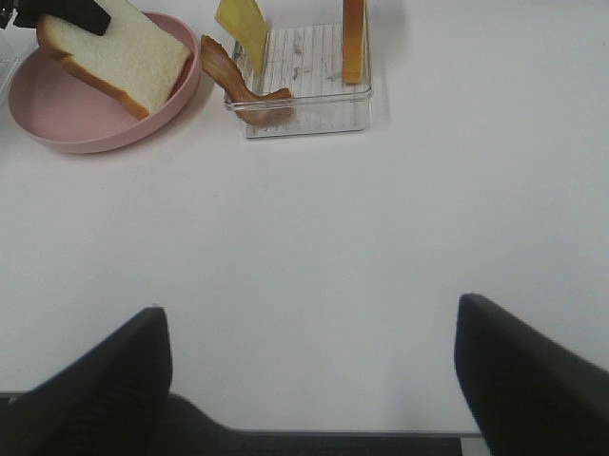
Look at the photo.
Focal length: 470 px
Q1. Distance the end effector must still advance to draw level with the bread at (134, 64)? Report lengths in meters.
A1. 0.398 meters along the approach axis.

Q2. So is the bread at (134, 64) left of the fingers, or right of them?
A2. Left, no doubt.

